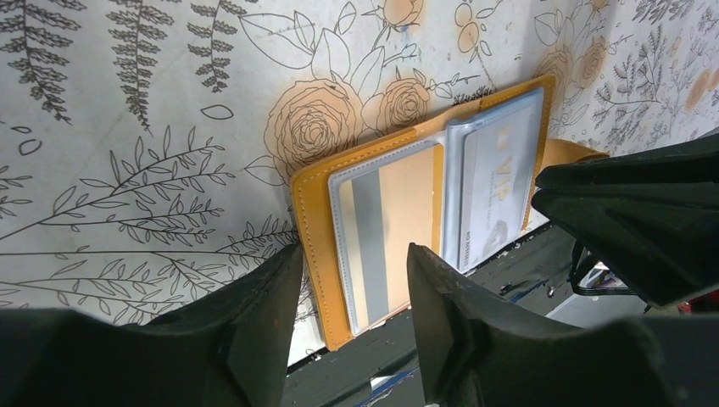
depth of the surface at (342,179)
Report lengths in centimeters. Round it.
14
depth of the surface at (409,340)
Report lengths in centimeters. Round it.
23
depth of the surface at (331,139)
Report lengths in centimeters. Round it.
14
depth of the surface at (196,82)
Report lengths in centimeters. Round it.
10
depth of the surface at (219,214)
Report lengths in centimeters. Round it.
13
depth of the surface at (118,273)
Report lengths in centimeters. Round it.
11
